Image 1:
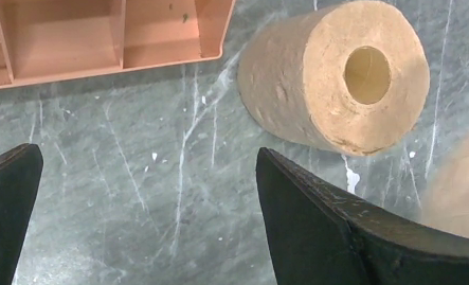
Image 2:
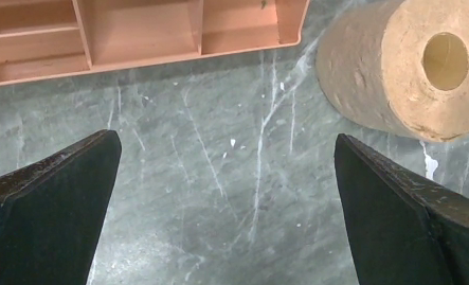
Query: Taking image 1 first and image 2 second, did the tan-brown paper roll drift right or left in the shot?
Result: Right.
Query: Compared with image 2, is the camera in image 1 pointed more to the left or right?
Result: Right.
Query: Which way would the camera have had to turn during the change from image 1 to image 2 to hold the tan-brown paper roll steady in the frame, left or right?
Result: Right.
